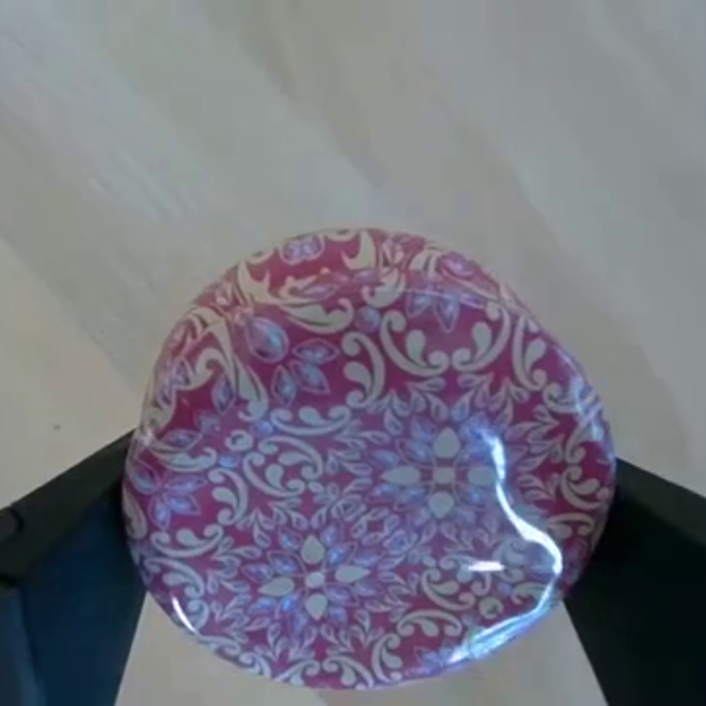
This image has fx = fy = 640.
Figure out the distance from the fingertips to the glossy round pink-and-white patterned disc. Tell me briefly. approx 33 mm
